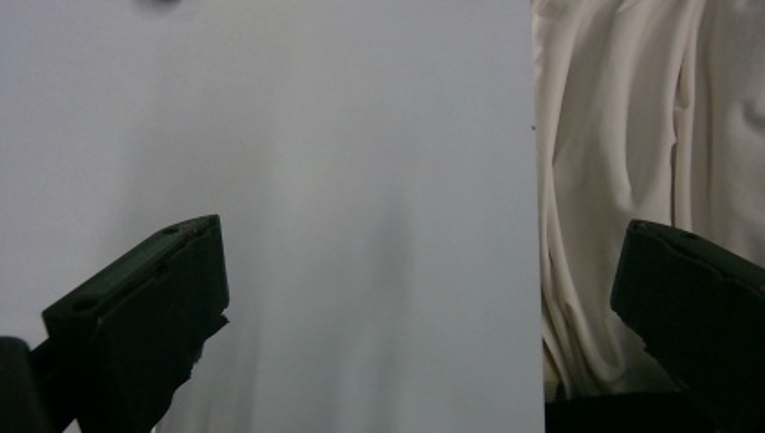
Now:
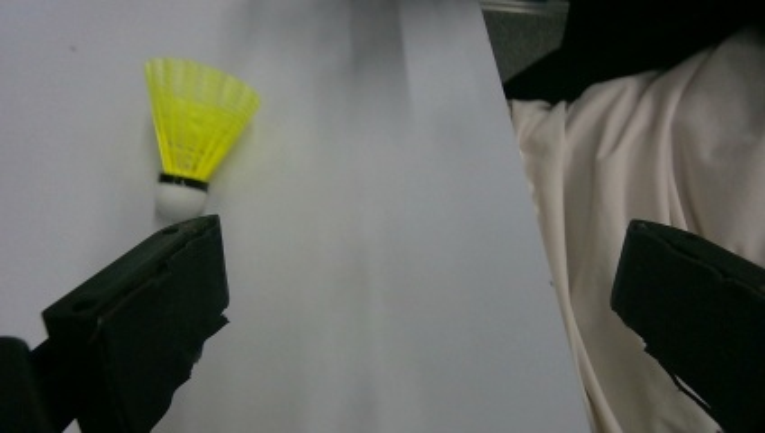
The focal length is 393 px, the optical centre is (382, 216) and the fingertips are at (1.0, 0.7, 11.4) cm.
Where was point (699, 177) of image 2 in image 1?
[724, 31]
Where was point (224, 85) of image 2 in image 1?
out of view
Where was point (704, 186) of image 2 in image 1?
[729, 40]
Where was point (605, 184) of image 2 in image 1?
[618, 38]
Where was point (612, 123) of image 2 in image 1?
out of view
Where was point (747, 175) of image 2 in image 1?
out of view
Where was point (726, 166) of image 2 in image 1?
[759, 13]
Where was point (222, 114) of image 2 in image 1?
out of view
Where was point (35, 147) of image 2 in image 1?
out of view
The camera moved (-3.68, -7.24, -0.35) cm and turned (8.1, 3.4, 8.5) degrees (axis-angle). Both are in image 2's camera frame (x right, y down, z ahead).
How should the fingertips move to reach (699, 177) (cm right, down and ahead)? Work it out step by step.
Match in image 1: (724, 31)
Lens distortion: small
Without the rotation = (724, 31) rotated by (-8.1, -3.4, -8.5) degrees = (643, 60)
Shift in y = 60 - 177 = -117 px
Pixels from centre = 60 - 216 = -156 px
Depth = (focal length * move down - pixels from centre * move ahead) / shift = (393 * (-7.24) - (-156) * (-0.35)) / (-117) = (-2845.32 - 54.6) / (-117) = -2899.92 / (-117) = 24.8 cm
Right of the camera ~ 20.2 cm
Down from the camera ~ -2.5 cm
From the fingertips = (right, down, depth) - fingertips = (20.2, -2.5, 24.8) - (1.0, 0.7, 11.4) = (19.2, -3.2, 13.4) cm
If I closed now, would that point be between the fingertips? no
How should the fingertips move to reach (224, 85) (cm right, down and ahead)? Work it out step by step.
Match in image 1: out of view, so can't triangulate
Depth ~ 21.6 cm
Right of the camera ~ -8.8 cm
Down from the camera ~ -7.3 cm
From the fingertips = (right, down, depth) - fingertips = (-8.8, -7.3, 21.6) - (1.0, 0.7, 11.4) = (-9.8, -8.0, 10.2) cm
If I closed now, would that point be between the fingertips? no
